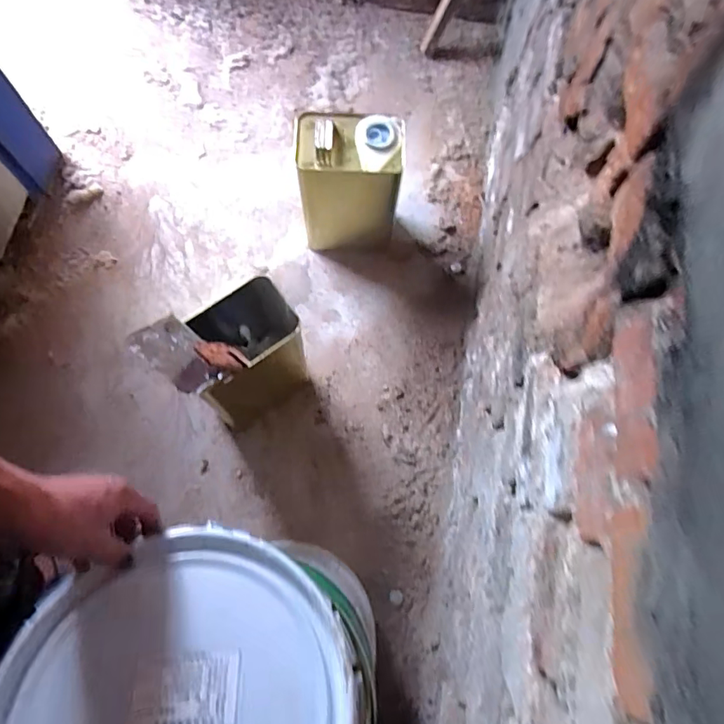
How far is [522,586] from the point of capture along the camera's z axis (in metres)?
0.457

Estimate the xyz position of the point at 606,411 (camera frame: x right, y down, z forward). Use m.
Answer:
(0.181, 0.037, 0.370)

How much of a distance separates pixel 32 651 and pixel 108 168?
0.886m

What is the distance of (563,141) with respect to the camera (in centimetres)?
60.8

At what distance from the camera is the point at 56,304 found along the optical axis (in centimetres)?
93.1

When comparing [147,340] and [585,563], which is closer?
[585,563]

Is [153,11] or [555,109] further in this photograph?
[153,11]

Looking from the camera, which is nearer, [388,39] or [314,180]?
[314,180]

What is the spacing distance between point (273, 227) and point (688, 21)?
72.9 cm

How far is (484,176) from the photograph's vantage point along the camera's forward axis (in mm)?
1001

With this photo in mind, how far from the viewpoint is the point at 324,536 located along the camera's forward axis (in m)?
0.821

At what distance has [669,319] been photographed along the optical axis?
31.0cm

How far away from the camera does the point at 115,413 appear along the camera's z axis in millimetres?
868

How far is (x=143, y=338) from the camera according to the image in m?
0.541

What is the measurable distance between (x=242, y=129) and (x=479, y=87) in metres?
0.493

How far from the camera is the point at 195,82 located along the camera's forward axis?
3.468ft

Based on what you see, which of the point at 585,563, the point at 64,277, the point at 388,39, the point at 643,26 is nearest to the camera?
the point at 585,563

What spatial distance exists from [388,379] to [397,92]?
59.6 centimetres

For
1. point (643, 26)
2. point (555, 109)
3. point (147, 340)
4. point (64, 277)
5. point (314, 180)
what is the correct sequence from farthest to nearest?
1. point (64, 277)
2. point (314, 180)
3. point (555, 109)
4. point (147, 340)
5. point (643, 26)

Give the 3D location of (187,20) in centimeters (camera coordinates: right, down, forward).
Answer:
(-37.1, -72.8, 106.7)

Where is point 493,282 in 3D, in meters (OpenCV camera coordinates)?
(0.211, -0.128, 0.807)

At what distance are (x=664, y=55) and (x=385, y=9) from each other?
2.826 ft

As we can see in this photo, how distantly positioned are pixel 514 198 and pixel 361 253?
1.008 feet
